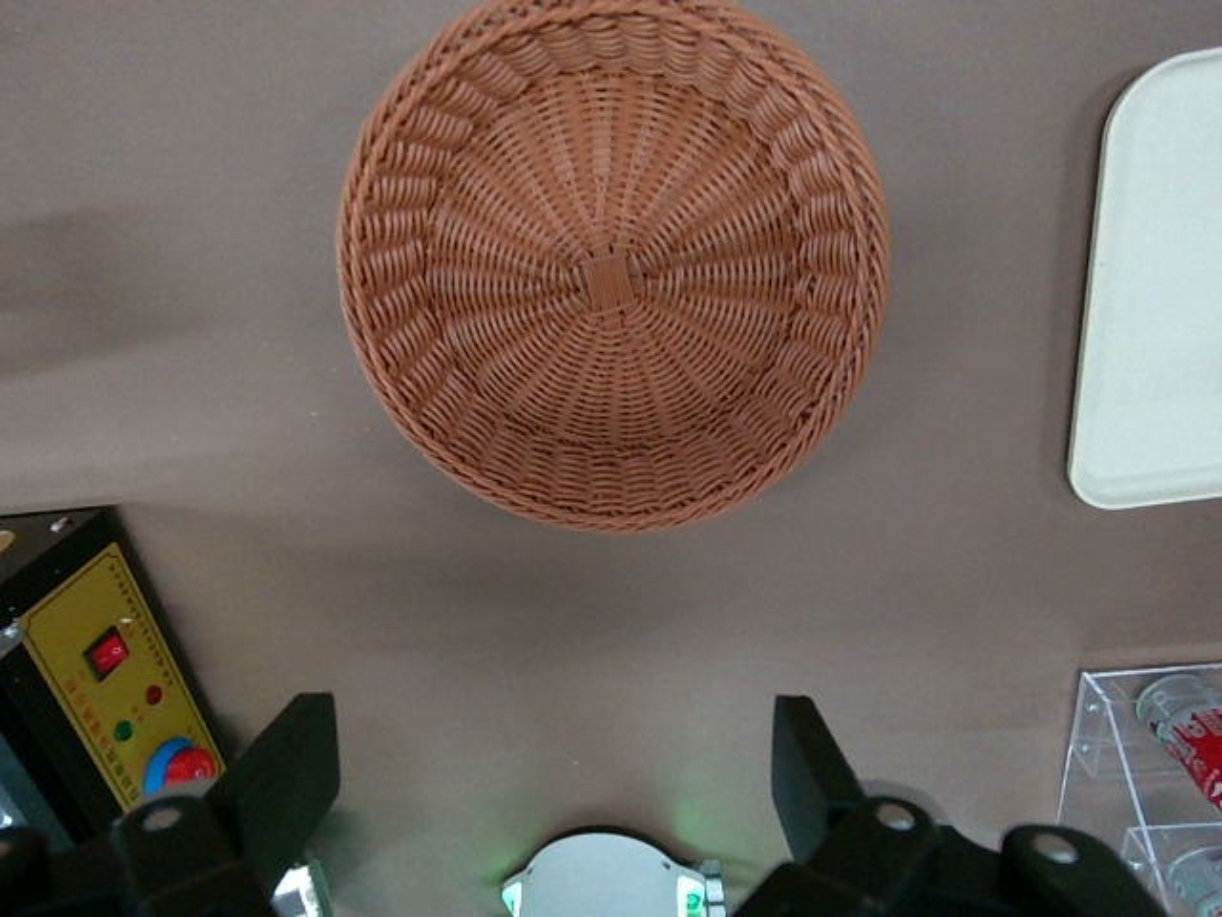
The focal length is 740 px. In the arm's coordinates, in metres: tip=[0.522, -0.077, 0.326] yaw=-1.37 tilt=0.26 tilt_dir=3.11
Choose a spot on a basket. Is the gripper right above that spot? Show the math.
Basket: at (613, 260)
Spot straight below the gripper: (623, 342)
Gap right in the image ≈ -0.004 m
Gap up in the image ≈ 0.049 m
Image right, in the arm's axes = (cos(yaw), sin(yaw)) = (cos(-1.37), sin(-1.37)) = (0.199, -0.980)
Image up, in the arm's axes = (-sin(yaw), cos(yaw)) = (0.980, 0.199)
Move = gap right * image right + gap up * image up = -0.004 * (0.199, -0.980) + 0.049 * (0.980, 0.199) = (0.047, 0.014) m
Goal = tip + move = (0.522, -0.077) + (0.047, 0.014) = (0.569, -0.063) m
Length of the move = sqrt(0.047^2 + 0.014^2) = 0.049 m
Lined up (within 0.02 m)? 0.049 >= 0.02, so no
